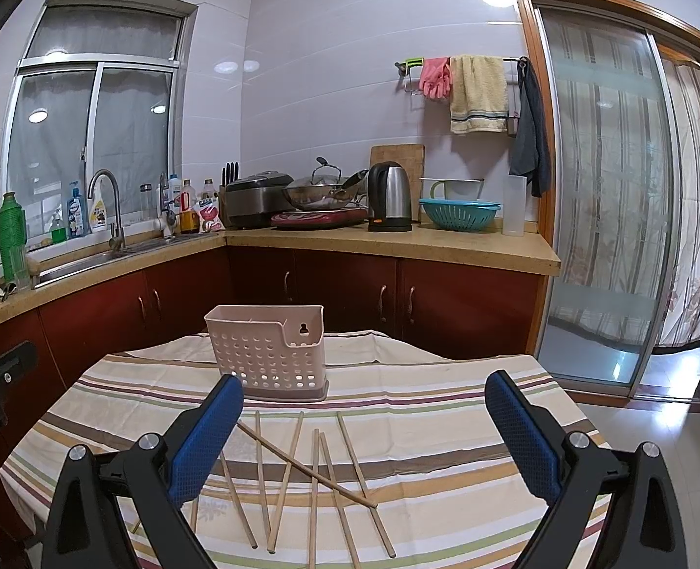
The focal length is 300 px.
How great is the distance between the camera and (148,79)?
46.31 inches

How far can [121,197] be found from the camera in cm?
124.0

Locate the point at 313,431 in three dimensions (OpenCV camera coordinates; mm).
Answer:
(-54, 211, 393)

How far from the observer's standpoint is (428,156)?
47.04 inches

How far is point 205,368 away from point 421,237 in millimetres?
650

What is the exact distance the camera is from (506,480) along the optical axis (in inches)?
10.74

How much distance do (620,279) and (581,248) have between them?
29.1 centimetres

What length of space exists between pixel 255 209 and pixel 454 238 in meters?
0.822

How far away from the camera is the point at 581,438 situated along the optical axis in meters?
0.058

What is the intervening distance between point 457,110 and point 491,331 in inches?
34.69

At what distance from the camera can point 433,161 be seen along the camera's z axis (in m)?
1.190

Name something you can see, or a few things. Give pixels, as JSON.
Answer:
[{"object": "sliding glass door", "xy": [601, 209]}]

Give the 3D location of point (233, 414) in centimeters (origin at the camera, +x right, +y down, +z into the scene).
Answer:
(-4.4, 4.8, 9.9)

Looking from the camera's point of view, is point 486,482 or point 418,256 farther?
point 418,256

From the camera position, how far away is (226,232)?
1.209 m

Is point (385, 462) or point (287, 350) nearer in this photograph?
point (385, 462)

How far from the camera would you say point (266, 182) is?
1206 millimetres
